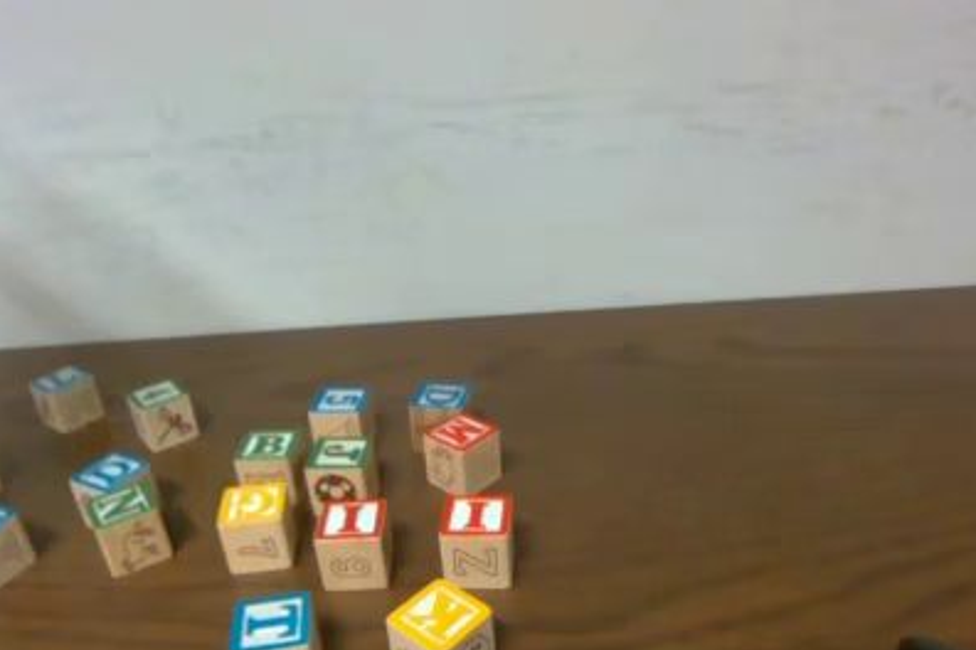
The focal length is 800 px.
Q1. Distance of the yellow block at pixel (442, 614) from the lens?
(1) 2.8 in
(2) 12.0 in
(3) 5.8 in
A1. 2

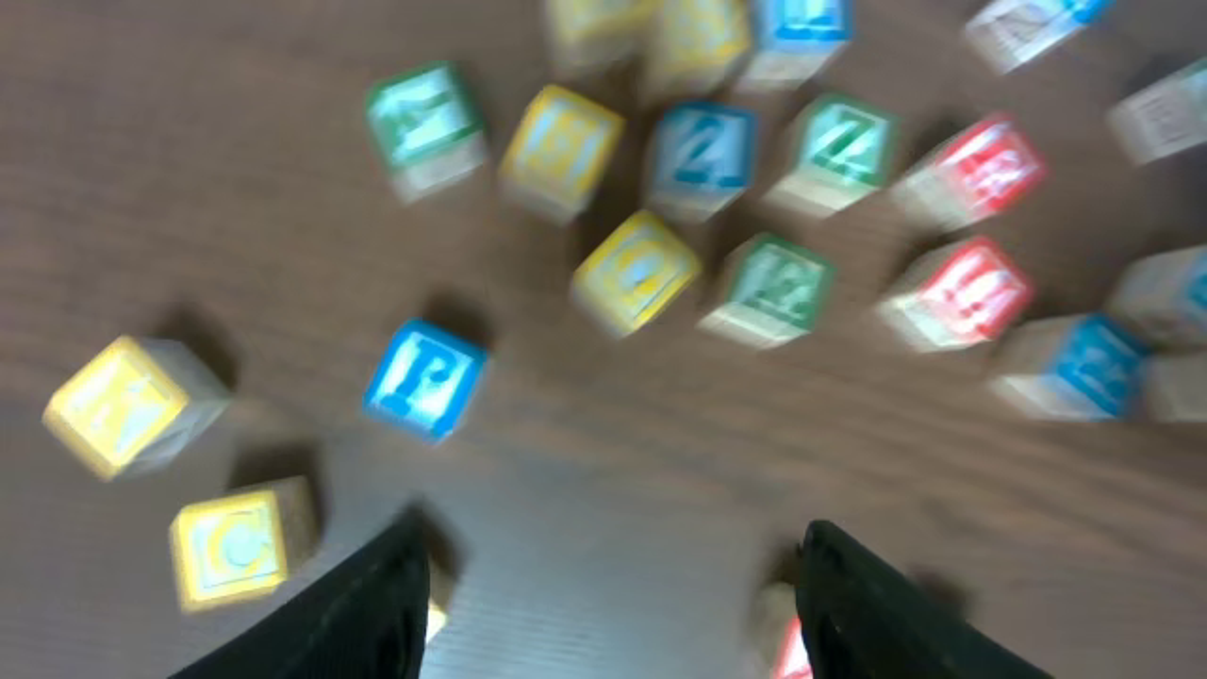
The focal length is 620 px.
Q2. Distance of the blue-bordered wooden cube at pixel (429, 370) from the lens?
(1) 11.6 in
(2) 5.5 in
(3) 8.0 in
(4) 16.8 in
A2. 3

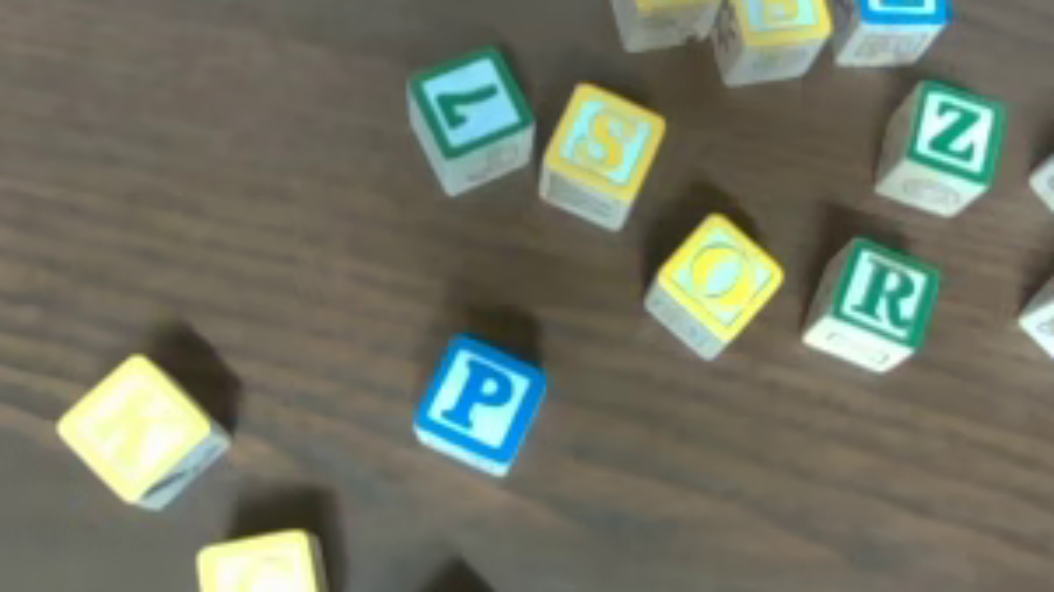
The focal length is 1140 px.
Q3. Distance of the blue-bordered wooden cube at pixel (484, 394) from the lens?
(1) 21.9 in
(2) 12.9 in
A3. 2

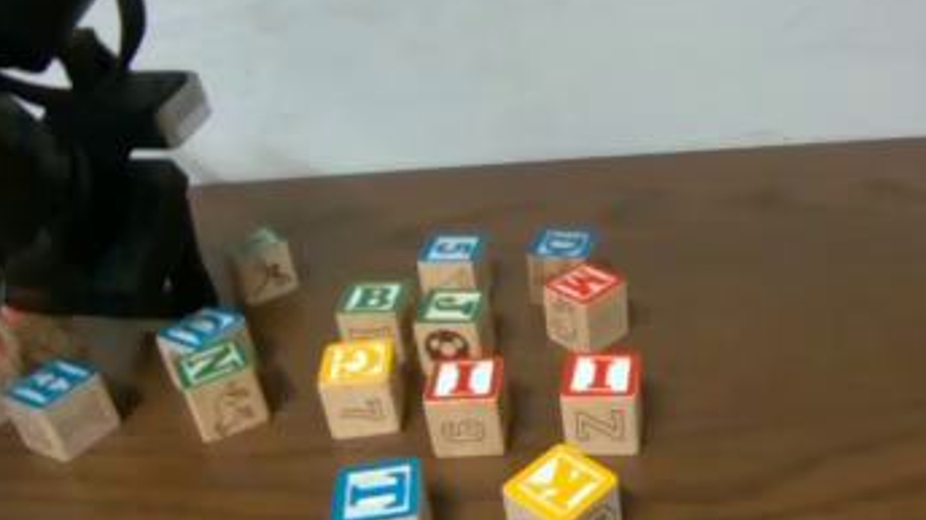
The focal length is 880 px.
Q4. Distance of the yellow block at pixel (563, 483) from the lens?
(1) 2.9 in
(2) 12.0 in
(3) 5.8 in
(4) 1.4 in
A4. 2

